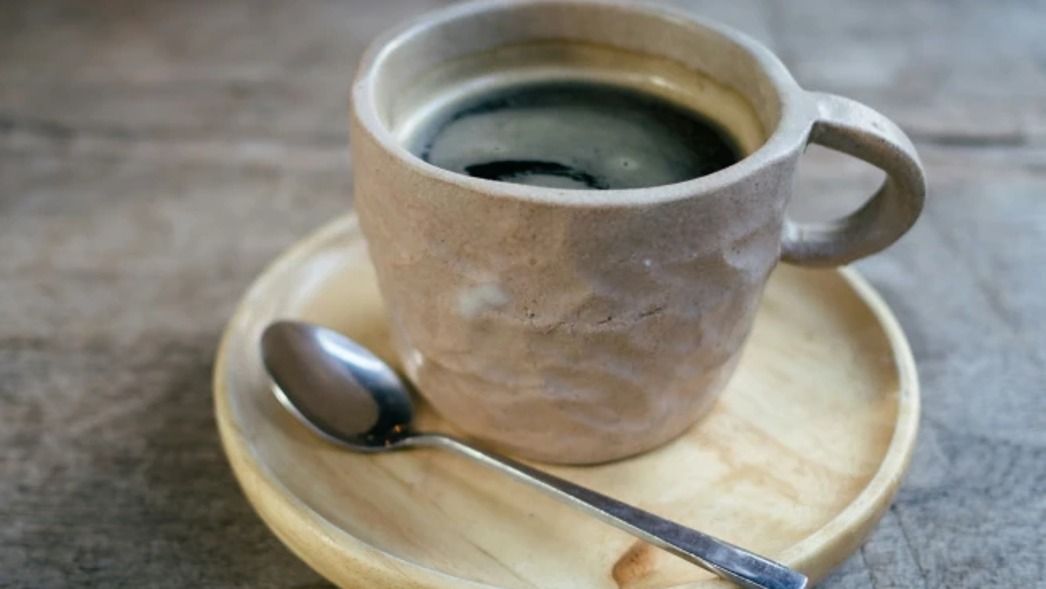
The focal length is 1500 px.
depth reading for the cup rim	277mm
